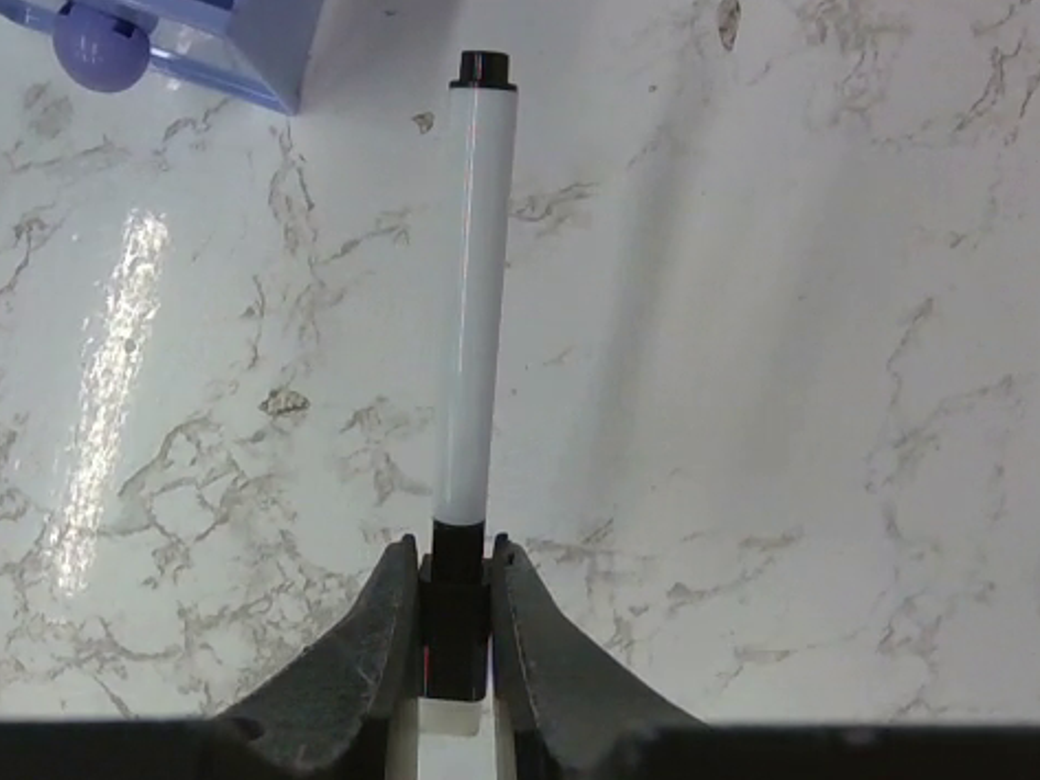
The purple-blue bin — depth, in centimeters? Round it. -> 14
Can you estimate how long the white pen is, in centimeters? Round it. -> 8
